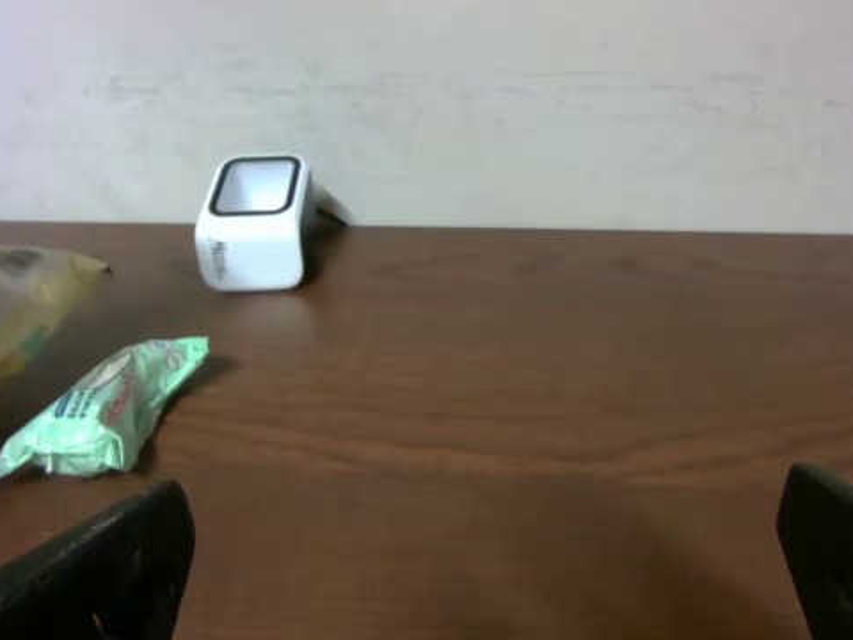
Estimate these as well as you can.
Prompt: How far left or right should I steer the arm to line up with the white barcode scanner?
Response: left by 7.1 inches

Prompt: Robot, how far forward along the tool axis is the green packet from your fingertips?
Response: 6.9 inches

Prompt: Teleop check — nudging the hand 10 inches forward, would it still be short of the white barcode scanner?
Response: yes

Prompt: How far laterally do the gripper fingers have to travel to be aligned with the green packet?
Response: left by 8.2 inches

